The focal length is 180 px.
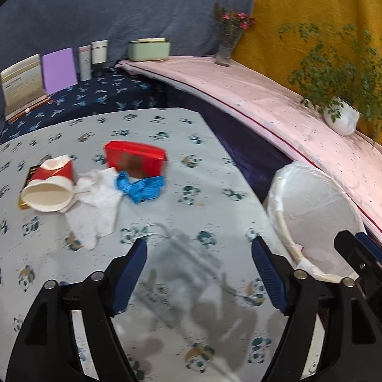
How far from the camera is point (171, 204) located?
247 mm

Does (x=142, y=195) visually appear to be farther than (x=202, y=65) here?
No

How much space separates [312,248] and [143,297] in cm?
43.9

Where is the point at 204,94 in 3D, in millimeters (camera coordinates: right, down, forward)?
(36, -282, 474)

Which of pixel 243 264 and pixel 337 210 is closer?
pixel 243 264

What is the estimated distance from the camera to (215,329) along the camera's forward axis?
0.490 ft

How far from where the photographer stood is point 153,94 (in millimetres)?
690

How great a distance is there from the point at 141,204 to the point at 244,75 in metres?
0.914

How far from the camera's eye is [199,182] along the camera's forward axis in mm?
279

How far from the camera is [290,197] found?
38.8cm

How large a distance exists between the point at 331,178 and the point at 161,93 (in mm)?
722

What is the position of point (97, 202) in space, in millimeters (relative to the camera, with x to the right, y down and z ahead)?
(-122, 15, 215)

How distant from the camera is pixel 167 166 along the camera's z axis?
0.294 m

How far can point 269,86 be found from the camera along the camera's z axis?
72.4 centimetres

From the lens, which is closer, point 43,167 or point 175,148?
point 43,167

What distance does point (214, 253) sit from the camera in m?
0.208

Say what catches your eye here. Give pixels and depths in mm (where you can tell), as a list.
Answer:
- white tissue [98,206]: 212 mm
- panda tablecloth [217,175]: 297 mm
- crushed red-and-white paper cup [48,188]: 187 mm
- green box [148,50]: 642 mm
- clear plastic bag [177,264]
- blue wrapper [141,188]: 229 mm

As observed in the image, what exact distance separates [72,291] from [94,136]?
1.103 ft
